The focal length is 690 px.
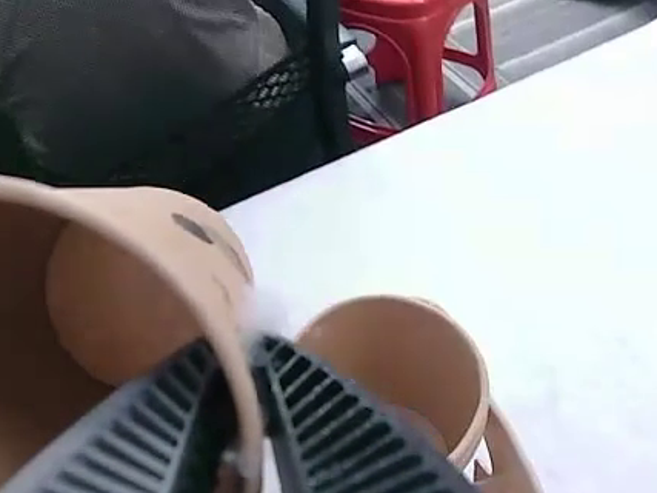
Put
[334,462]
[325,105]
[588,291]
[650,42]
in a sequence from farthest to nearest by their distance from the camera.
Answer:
[325,105], [650,42], [588,291], [334,462]

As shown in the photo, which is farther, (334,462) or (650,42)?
(650,42)

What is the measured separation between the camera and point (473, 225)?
20.43 inches

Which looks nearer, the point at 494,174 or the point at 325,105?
the point at 494,174

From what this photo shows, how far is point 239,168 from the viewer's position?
88.7 cm

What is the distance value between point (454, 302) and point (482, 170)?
0.130m

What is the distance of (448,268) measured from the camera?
497mm

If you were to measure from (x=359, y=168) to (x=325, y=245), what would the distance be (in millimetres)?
86

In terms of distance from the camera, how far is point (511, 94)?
609 millimetres

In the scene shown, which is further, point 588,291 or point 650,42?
point 650,42

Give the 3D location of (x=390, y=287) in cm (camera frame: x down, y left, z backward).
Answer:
(2.8, -4.3, -49.5)

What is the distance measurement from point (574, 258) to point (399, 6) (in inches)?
39.53

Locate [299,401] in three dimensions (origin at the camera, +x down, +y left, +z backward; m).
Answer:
(0.025, 0.005, -0.114)

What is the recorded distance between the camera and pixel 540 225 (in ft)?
1.668

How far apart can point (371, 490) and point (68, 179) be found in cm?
80.9

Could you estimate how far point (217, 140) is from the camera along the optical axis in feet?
2.810

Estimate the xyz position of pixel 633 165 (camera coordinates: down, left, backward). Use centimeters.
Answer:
(-6.0, -22.5, -53.1)

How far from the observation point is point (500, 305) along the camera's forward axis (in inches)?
18.51

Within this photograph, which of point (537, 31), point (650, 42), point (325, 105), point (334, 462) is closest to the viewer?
point (334, 462)

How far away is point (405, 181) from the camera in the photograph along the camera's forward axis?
562 mm

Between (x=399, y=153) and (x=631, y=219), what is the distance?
18.2 centimetres

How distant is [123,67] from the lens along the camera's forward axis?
0.742 meters
